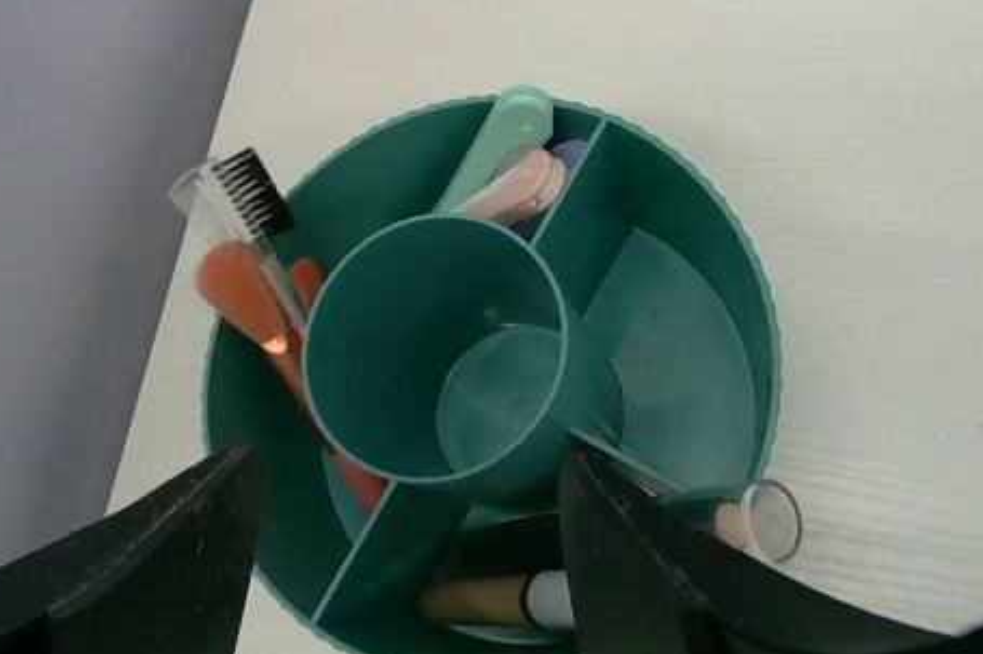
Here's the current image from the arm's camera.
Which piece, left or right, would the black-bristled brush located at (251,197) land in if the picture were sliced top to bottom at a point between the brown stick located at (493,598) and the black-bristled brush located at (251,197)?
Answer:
left
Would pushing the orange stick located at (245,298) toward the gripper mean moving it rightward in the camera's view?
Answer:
yes
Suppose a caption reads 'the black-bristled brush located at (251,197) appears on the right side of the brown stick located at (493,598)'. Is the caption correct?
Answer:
no
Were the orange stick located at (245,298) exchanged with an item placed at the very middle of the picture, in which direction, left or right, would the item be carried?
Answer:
left
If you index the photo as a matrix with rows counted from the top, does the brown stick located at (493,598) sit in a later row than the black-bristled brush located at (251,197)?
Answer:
yes
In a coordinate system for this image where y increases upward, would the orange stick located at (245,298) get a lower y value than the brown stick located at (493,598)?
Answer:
no
